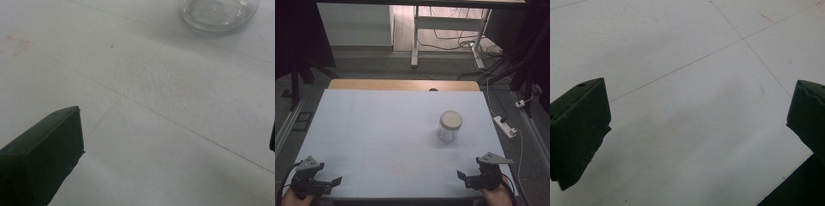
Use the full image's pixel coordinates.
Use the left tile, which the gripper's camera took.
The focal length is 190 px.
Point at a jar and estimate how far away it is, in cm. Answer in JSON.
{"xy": [219, 11], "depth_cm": 21.7}
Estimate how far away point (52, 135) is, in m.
0.067
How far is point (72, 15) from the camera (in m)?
0.247
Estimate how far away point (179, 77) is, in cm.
17.5
